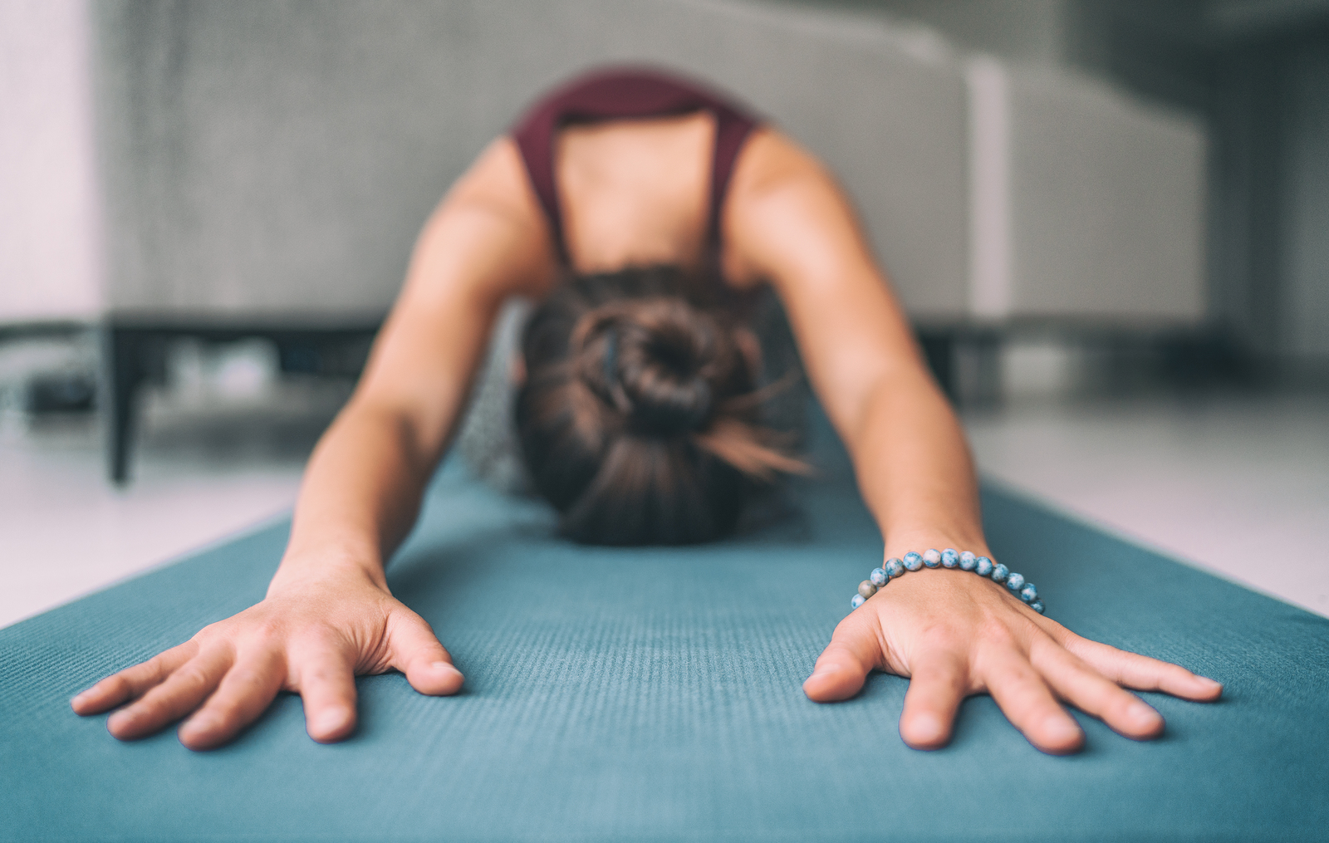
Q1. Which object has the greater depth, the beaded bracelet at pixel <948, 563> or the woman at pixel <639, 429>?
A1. It would be the woman.

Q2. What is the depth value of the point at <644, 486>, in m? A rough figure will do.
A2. 0.57 m or so.

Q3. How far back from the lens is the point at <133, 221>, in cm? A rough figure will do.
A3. It's about 81 cm away.

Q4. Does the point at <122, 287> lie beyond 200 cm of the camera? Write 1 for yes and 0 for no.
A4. 0

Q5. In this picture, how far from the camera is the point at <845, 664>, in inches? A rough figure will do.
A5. The point at <845, 664> sits about 14 in away.

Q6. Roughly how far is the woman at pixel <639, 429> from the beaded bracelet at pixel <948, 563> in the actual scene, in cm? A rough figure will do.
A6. Around 22 cm, point to point.

